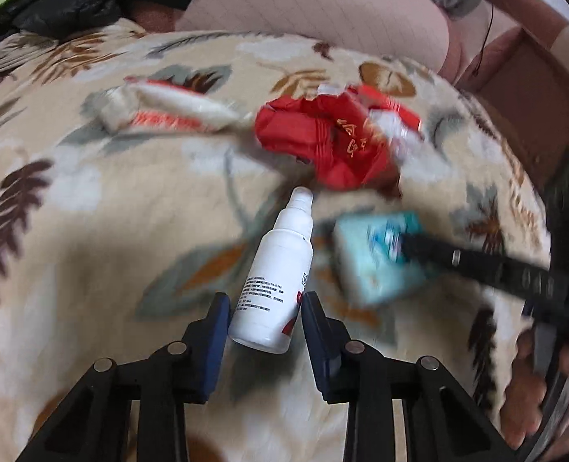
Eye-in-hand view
The additional distance from the camera to the spot at column 402, row 80, beyond the crumpled red wrapper at column 326, row 141, is 21.6 centimetres.
Out of the spot at column 268, row 97 and the spot at column 75, row 331, the one further from the camera is the spot at column 268, row 97.
In this image, the depth of the leaf-patterned blanket at column 61, row 227 is roughly 11.4 centimetres.
The white spray bottle at column 274, row 277 is at a depth of 11.5 centimetres.
Comparing the spot at column 403, row 214 with the spot at column 124, row 377, the object at greater depth is the spot at column 403, row 214.
From the viewpoint of this photo, the spot at column 219, row 114 is 15.1 centimetres away.
The depth of the spot at column 270, row 378 is 11.5 centimetres.
